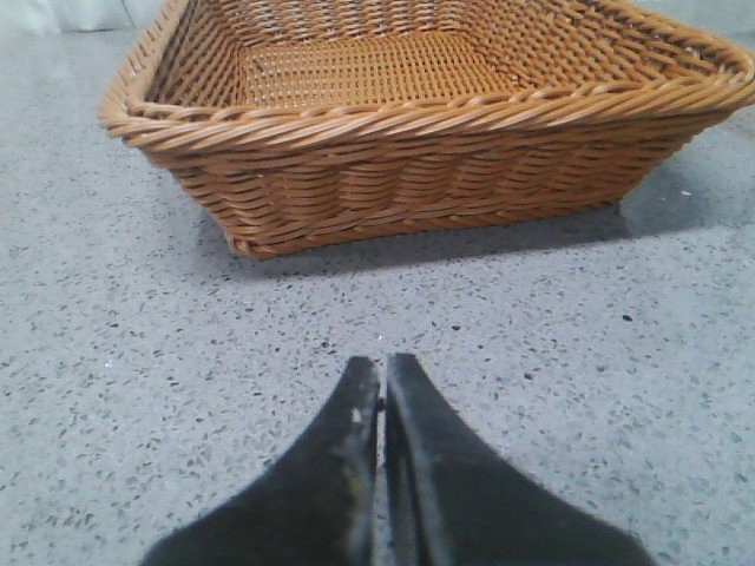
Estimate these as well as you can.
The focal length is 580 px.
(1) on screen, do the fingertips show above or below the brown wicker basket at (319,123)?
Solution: below
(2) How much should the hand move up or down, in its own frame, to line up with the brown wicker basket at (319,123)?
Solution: up 4.9cm
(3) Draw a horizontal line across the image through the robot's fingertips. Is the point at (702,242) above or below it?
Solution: above
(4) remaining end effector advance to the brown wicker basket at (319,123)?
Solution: approximately 8.3cm
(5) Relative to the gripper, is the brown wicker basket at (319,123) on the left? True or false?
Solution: true
